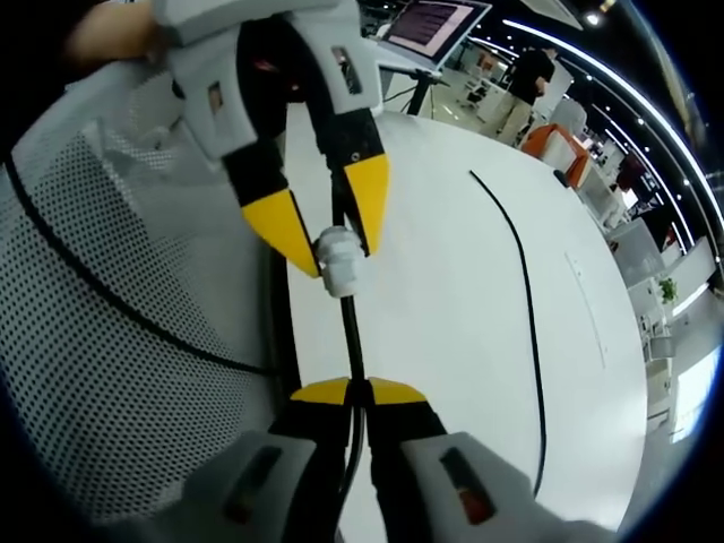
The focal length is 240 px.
- How far is it from pixel (437,188) over to pixel (273,460) (metres)?
- approx. 0.397 metres
- I want to know how far the gland at (337,263) is from pixel (488,299). Report lengths in metres.
- approx. 0.244 metres
- Measure the straight-line distance from pixel (464,310) to pixel (536,235). Report lengths in metres.
- approx. 0.298 metres
- What is the range offset of pixel (437,188) behind the gland at (337,263) (metres)?
- approx. 0.257 metres
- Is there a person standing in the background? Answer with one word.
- Yes
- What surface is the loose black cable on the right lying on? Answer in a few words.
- A white tabletop
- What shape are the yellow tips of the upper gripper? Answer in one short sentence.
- They are flat and angular, with straight edges.
